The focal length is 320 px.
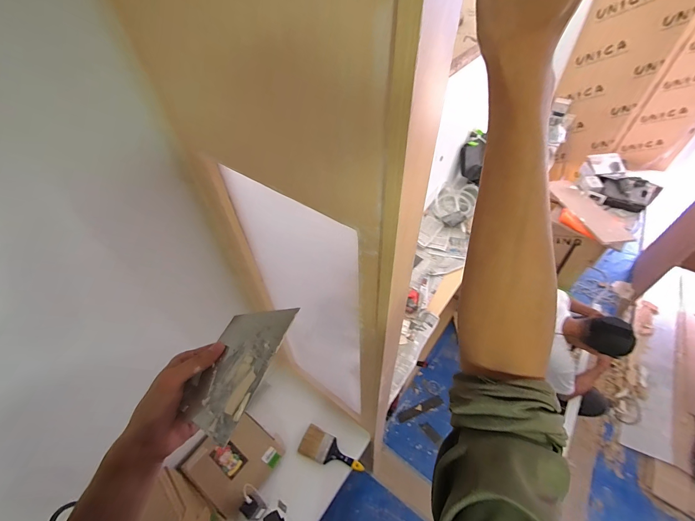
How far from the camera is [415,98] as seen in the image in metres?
0.27

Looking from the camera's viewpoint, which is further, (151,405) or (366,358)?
(366,358)

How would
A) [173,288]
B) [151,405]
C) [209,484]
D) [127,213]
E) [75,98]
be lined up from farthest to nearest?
[209,484] > [173,288] > [127,213] > [75,98] > [151,405]

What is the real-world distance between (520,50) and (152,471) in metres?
0.47

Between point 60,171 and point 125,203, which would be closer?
point 60,171

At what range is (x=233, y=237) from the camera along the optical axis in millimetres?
806

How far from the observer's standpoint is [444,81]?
29.5cm

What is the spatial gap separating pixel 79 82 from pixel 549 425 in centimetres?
80.2

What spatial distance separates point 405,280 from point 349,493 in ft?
6.11

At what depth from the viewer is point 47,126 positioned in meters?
0.52

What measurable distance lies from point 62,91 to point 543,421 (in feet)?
2.57

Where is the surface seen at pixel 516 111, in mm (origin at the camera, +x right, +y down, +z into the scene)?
(112, -99, 210)

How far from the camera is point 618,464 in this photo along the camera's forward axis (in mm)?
1910

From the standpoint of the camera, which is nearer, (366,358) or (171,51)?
(171,51)

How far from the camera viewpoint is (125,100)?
2.086 ft

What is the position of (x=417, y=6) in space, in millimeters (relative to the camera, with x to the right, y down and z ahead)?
(49, -177, 221)

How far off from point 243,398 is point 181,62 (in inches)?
23.52

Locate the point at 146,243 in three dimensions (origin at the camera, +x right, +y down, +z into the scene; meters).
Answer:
(-0.513, -0.043, 0.811)

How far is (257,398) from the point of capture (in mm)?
1357

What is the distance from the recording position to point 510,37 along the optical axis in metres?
0.19

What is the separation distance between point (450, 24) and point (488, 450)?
12.89 inches

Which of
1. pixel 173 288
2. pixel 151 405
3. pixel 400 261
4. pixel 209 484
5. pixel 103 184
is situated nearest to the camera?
pixel 151 405

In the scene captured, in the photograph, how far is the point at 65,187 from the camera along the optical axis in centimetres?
58.8
